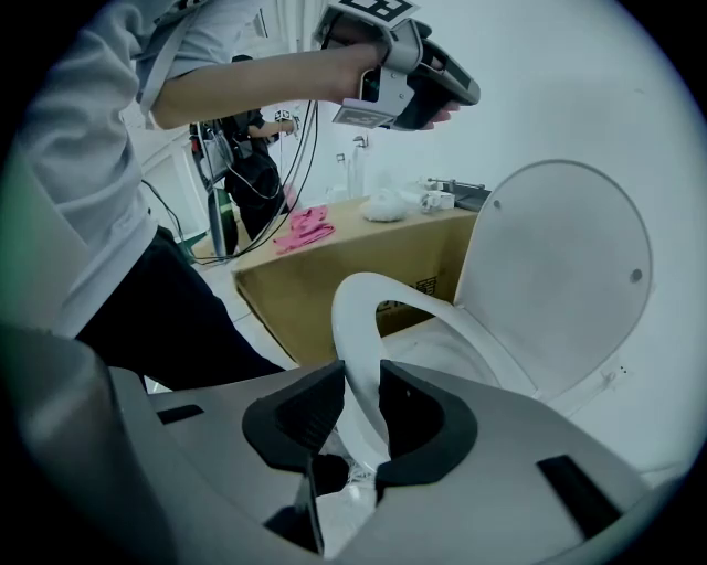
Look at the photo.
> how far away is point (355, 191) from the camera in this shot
1.163 meters
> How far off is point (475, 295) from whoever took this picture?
0.371 meters
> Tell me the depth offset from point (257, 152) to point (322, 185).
2.037 meters
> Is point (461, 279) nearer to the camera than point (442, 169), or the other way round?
Point (461, 279)
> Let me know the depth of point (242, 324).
1.108 meters
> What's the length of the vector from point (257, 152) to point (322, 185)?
2.290 meters
